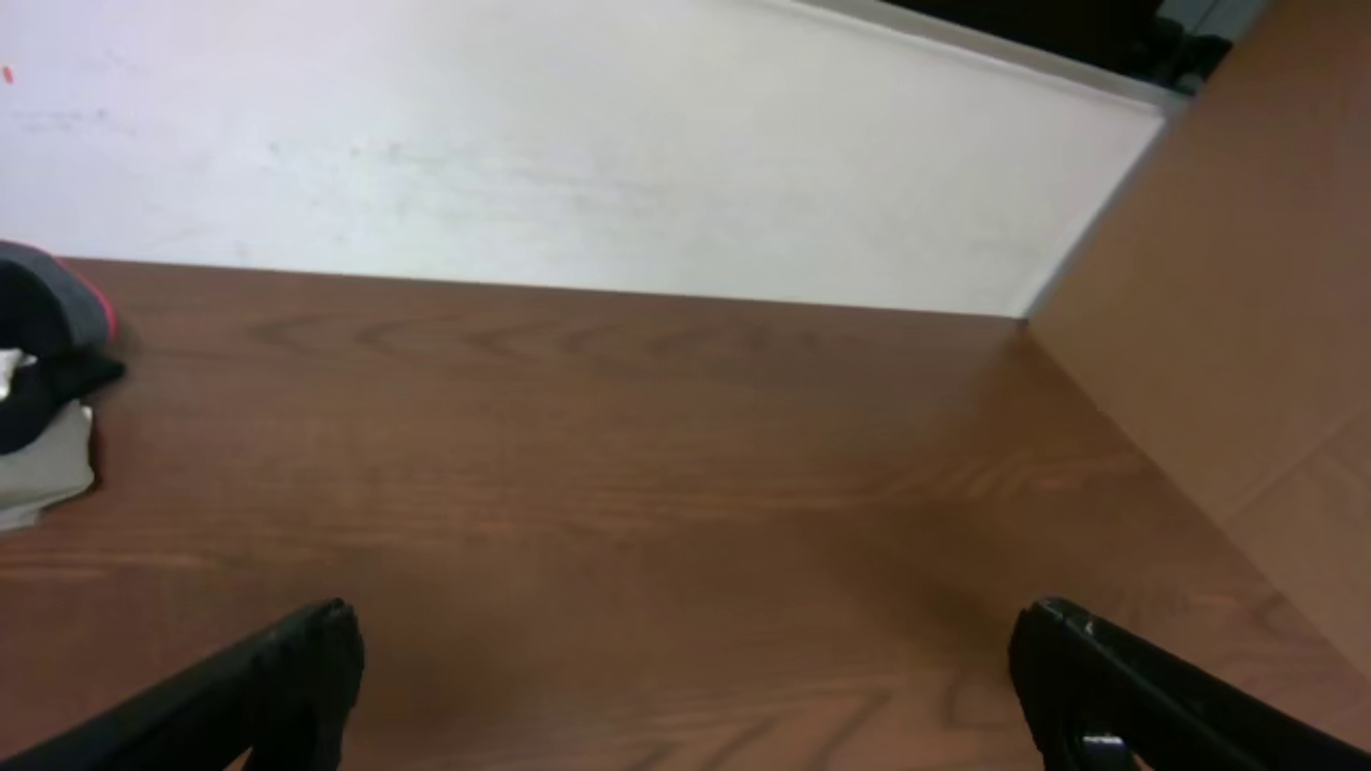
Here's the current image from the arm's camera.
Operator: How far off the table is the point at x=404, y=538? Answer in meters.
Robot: 0.00 m
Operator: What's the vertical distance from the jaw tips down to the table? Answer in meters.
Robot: 0.40 m
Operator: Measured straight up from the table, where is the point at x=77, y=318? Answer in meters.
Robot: 0.09 m
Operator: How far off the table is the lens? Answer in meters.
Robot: 0.49 m
